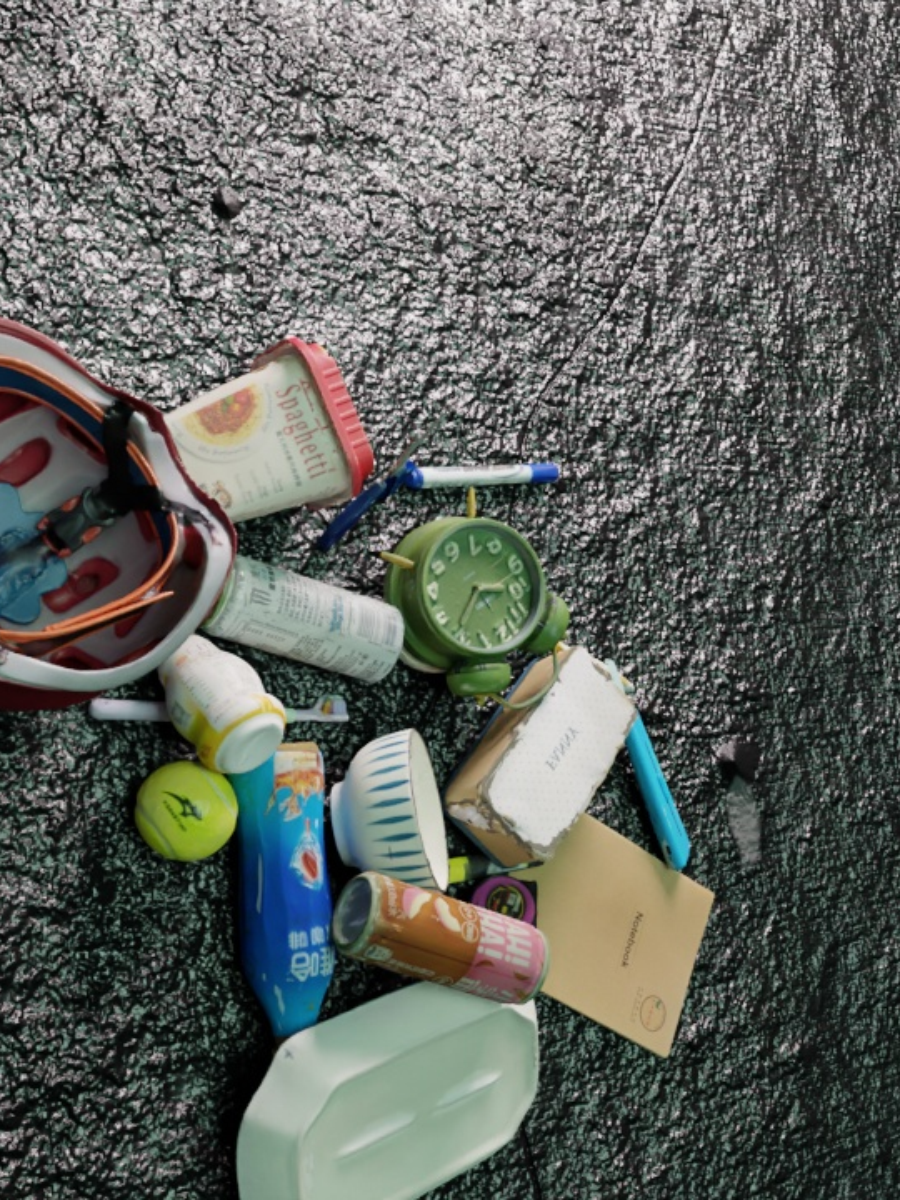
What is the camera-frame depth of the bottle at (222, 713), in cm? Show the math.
Opposite edges: (175, 652), (265, 762)
Actual span parallel to the image plane: about 9.3 cm
Apparent span = sqrt((265 - 175)^2 + (762 - 652)^2) = 142 px
Focal length: about 1530 px
Distance from the camera = focal length * actual span / apparent span = 1530 * 9.3 / 142 = 100.2 cm
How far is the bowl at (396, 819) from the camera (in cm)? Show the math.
Opposite edges: (410, 728), (410, 883)
Actual span parallel to the image plane: about 10.9 cm
Apparent span = 883 - 728 = 155 px
Distance from the camera = focal length * actual span / apparent span = 1530 * 10.9 / 155 = 107.6 cm
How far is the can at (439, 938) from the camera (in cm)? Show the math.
Opposite edges: (335, 905), (547, 971)
Actual span parallel to the image plane: about 15.0 cm
Apparent span = sqrt((547 - 335)^2 + (971 - 905)^2) = 222 px
Distance from the camera = focal length * actual span / apparent span = 1530 * 15.0 / 222 = 103.4 cm
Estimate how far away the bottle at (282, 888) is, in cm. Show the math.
Opposite edges: (278, 747), (294, 1034)
Actual span parallel to the image plane: about 19.3 cm
Apparent span = sqrt((294 - 278)^2 + (1034 - 747)^2) = 287 px
Distance from the camera = focal length * actual span / apparent span = 1530 * 19.3 / 287 = 102.9 cm
